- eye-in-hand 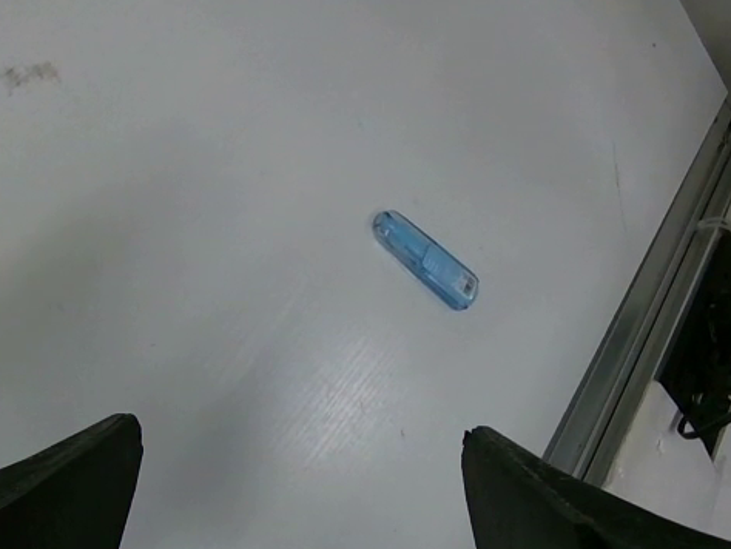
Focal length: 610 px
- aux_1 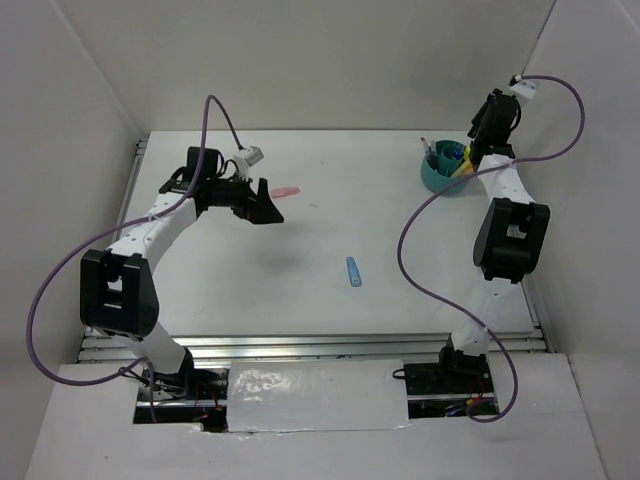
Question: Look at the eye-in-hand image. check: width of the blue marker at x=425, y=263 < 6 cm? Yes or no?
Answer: yes

